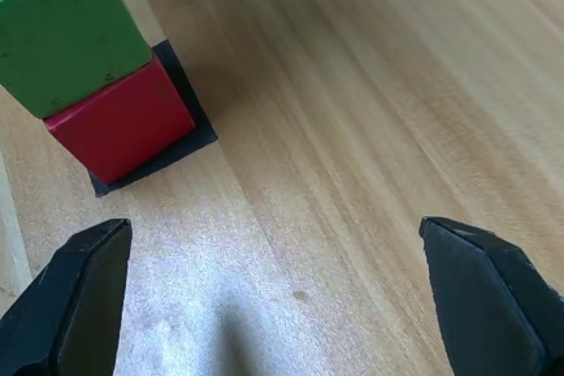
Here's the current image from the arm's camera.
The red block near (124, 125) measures 4.0 cm across.
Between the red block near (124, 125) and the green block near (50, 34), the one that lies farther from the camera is the red block.
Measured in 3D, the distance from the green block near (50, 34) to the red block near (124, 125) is 4.2 cm.
